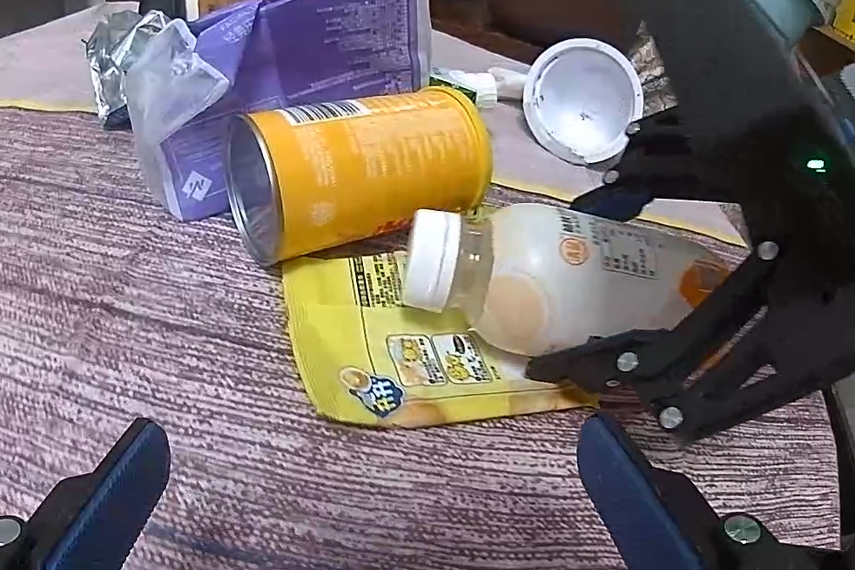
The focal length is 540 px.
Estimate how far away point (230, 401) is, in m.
0.182
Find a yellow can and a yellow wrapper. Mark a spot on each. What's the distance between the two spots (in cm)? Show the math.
Yellow can: at (326, 174), depth ≈ 20.6 cm
Yellow wrapper: at (373, 360), depth ≈ 20.5 cm
Offset across the image ≈ 7.4 cm
Depth offset = 20.6 − 20.5 = 0.1 cm
Total distance = √(offset across the image² + depth offset²) = √(7.4² + 0.1²) = 7.4 cm
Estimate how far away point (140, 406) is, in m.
0.173
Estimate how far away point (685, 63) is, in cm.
9.9
